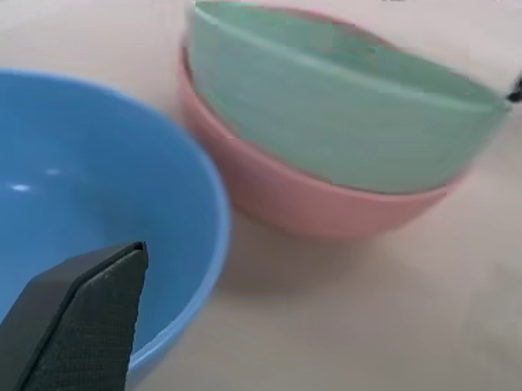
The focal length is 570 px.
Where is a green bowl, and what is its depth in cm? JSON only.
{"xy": [354, 110], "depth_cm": 18.7}
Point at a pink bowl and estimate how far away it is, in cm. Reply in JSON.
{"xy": [310, 207], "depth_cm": 21.0}
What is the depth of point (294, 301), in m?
0.214
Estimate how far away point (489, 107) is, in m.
0.204
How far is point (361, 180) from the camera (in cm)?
20.1
